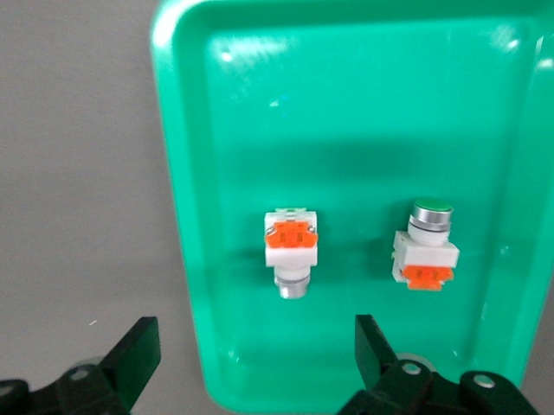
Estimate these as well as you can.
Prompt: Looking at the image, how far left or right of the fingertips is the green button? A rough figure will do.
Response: Right: 119mm.

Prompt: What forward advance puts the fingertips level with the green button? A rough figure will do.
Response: 83mm.

